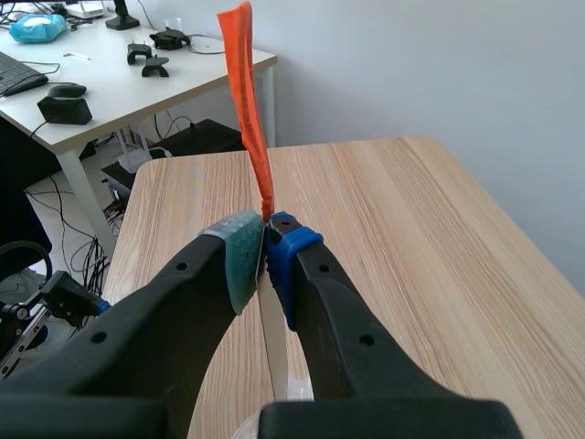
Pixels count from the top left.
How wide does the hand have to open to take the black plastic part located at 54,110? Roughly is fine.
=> 58 mm
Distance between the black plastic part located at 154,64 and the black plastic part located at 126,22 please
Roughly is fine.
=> 547 mm
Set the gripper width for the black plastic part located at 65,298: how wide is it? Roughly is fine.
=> 50 mm
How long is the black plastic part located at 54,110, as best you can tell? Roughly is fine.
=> 105 mm
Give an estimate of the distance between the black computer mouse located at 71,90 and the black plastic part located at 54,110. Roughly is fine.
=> 120 mm
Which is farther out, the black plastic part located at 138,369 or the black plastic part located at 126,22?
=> the black plastic part located at 126,22
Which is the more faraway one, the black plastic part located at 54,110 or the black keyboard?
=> the black keyboard
